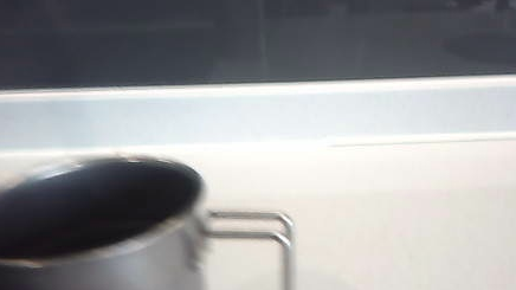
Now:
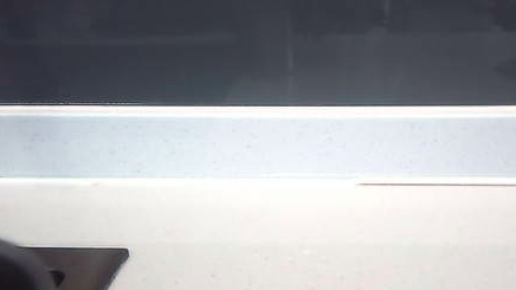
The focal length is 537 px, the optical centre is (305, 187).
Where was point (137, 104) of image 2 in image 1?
[145, 86]
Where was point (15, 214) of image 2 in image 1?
hidden
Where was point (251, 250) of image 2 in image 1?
[250, 194]
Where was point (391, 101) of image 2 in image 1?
[351, 77]
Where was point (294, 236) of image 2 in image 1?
[281, 183]
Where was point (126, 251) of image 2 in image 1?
hidden
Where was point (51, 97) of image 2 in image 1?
[73, 82]
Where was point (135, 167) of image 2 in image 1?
[147, 137]
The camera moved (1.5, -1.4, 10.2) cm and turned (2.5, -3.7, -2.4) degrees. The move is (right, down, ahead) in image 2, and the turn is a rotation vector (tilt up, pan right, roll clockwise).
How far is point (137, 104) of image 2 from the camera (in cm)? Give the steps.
Match in image 1: (145, 86)
Lens distortion: small
With the camera's turn undone = (145, 86) rotated by (-2.5, 3.7, 2.4) degrees = (187, 106)
Disparity in x = 187 - 137 = 50 px
Pixels from centre = 187 - 305 = -118 px
Depth = (focal length * move right - pixels from centre * move ahead) / disparity = (537 * 1.5 - (-118) * 10.2) / 50 = (805.5 - (-1203.6)) / 50 = 2009.1 / 50 = 40.2 cm
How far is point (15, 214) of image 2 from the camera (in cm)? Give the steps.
Match in image 1: hidden, so can't triangulate
Depth by eye ~ 35.3 cm
